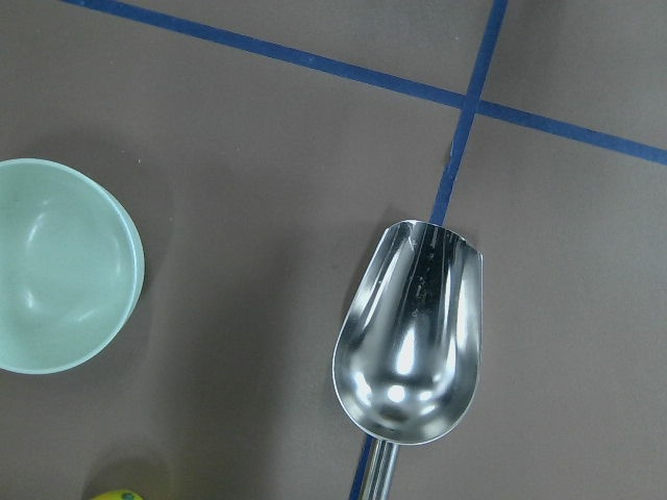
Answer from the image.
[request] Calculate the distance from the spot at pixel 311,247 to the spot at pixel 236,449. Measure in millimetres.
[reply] Best guess: 162 millimetres.
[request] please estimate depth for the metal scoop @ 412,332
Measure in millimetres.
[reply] 327 millimetres from the camera.
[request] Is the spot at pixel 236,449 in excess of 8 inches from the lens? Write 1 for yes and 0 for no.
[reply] 1
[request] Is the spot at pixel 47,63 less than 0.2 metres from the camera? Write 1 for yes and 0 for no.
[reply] 0
